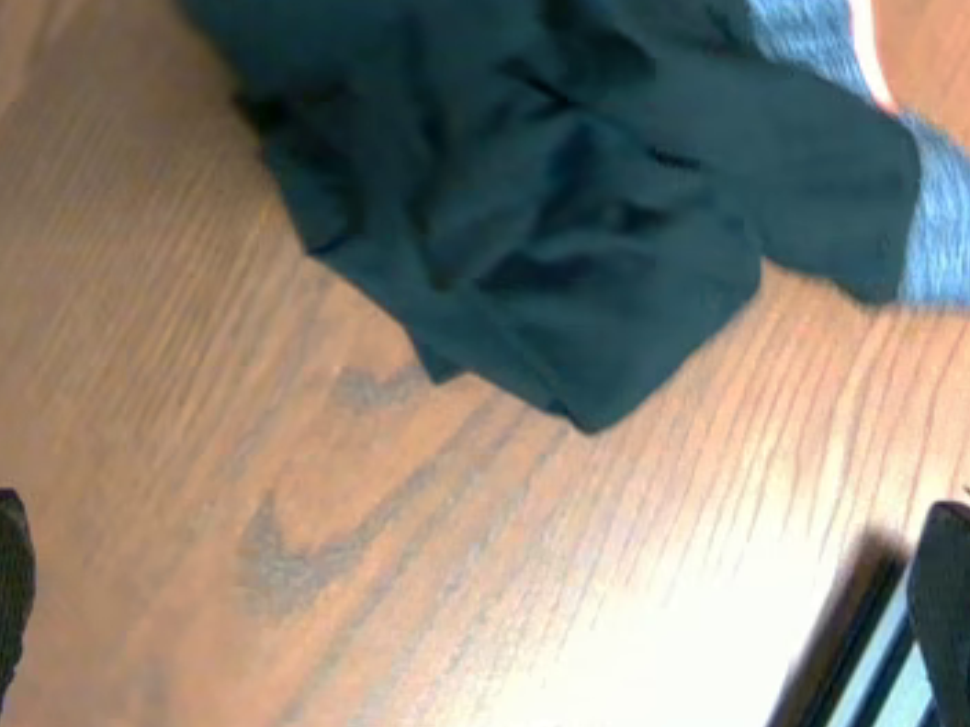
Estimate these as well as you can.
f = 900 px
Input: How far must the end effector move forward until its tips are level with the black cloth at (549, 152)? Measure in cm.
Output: 23.0
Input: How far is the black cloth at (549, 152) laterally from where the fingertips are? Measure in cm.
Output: right by 2.6
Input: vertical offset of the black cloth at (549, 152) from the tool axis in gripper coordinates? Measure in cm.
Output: down by 3.2
